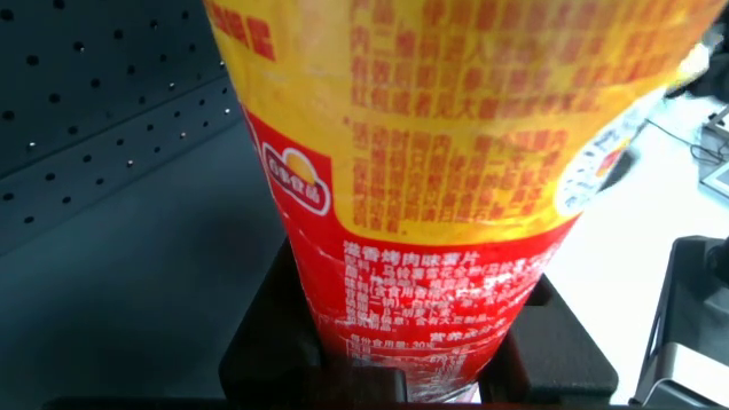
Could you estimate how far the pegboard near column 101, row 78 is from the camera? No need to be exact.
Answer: About 23 centimetres
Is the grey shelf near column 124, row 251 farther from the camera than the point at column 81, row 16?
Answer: Yes
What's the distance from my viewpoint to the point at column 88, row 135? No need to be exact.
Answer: About 25 centimetres
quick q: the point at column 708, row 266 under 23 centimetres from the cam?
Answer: No
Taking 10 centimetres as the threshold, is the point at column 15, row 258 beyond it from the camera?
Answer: Yes
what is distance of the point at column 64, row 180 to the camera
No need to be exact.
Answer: About 24 centimetres
